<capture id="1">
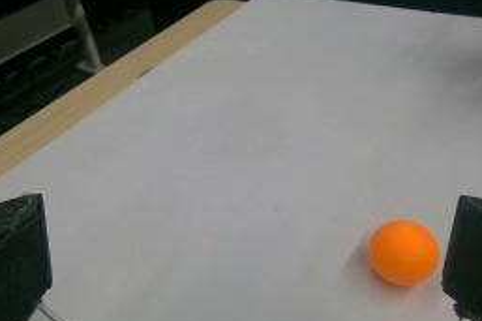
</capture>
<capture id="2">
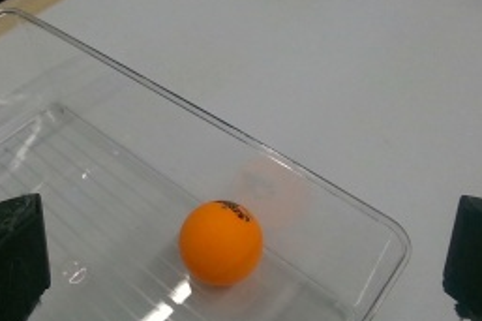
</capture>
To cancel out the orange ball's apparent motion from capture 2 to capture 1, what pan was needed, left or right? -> right
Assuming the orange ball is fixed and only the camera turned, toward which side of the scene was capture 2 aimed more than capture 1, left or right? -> right
